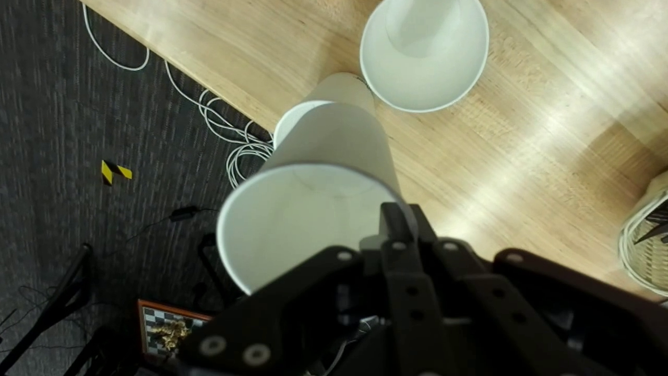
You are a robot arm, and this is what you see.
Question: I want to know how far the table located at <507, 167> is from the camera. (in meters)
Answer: 0.358 m.

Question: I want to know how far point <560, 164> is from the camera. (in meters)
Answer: 0.348 m.

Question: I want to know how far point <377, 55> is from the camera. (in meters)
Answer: 0.272 m.

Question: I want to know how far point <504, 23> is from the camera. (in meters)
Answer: 0.292 m.

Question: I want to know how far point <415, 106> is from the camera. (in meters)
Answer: 0.255 m.

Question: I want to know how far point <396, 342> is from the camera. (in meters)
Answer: 0.076 m.

